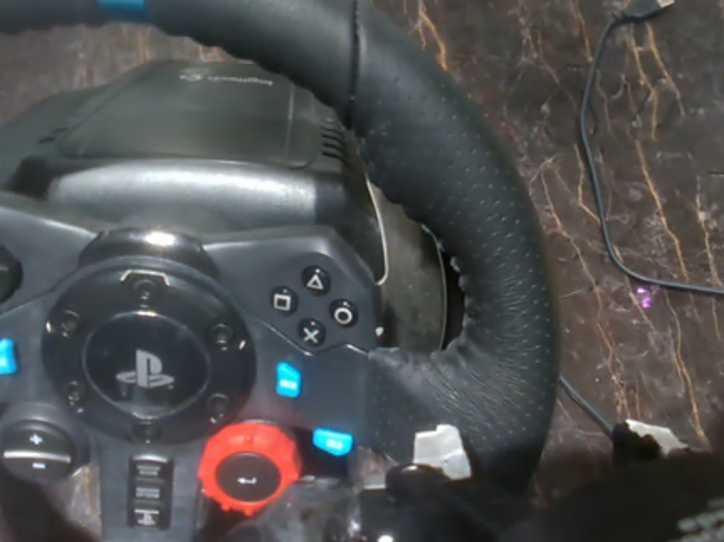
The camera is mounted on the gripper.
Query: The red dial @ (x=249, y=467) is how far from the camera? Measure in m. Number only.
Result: 0.270
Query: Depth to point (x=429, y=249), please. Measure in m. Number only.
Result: 0.285
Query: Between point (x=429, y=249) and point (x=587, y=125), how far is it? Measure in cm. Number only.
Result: 25.7
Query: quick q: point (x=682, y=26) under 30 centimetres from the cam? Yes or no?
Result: No.
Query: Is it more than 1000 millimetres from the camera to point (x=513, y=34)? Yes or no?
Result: No.
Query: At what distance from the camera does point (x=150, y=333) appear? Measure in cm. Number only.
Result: 25.4
